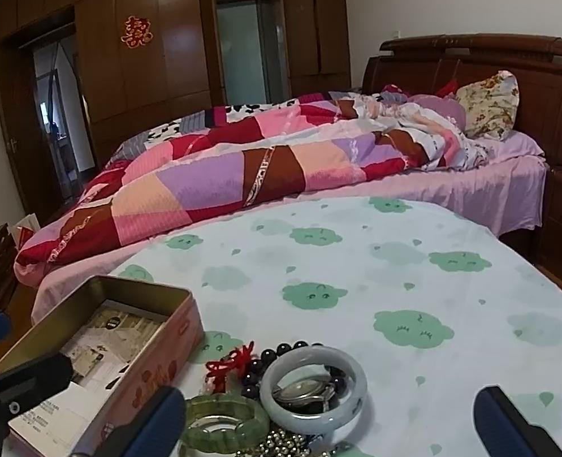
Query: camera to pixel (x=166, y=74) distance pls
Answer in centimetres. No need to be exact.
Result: 296 centimetres
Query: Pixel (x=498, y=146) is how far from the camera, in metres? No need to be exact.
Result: 1.22 metres
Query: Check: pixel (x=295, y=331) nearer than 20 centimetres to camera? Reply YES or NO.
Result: NO
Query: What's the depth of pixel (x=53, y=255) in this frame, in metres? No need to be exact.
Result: 0.86 metres
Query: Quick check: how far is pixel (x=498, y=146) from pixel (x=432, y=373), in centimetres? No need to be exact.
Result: 135 centimetres
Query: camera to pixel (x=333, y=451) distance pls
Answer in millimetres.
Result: 185 millimetres
